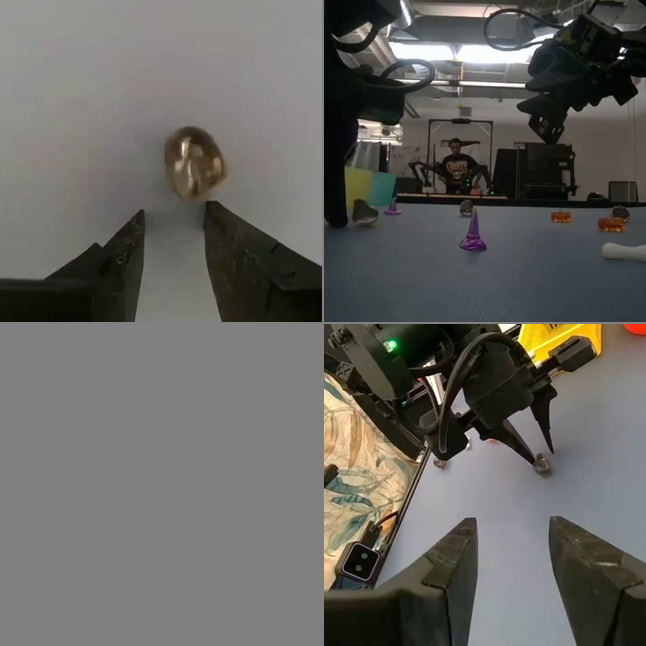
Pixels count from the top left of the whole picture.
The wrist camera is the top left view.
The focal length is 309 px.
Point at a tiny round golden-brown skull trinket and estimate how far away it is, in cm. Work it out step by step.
Position in the image: (194, 163)
Edges: (177, 131), (207, 192)
Size in pixels = √((207 − 177)² + (192 − 131)²) = 68 px
Actual size ≈ 2.2 cm
Distance = focal length × actual size / size in pixels = 309 × 2.2 / 68 = 10.0 cm
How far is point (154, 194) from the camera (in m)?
0.104
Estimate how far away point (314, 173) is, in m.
0.106
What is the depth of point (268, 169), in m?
0.105
